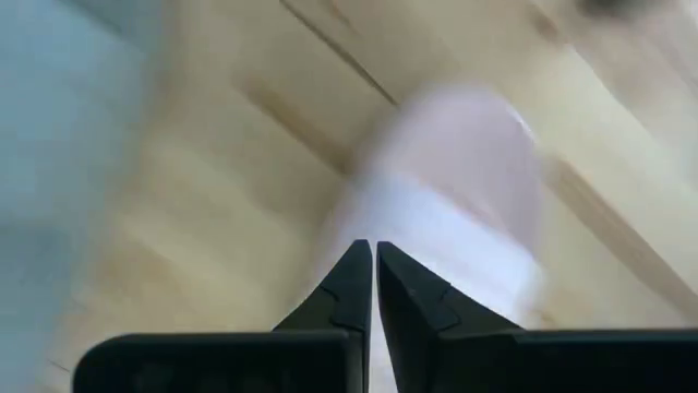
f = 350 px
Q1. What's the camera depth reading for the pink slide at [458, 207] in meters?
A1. 0.195m

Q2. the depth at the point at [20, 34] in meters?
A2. 0.153m

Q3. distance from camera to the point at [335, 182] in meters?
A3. 0.185m

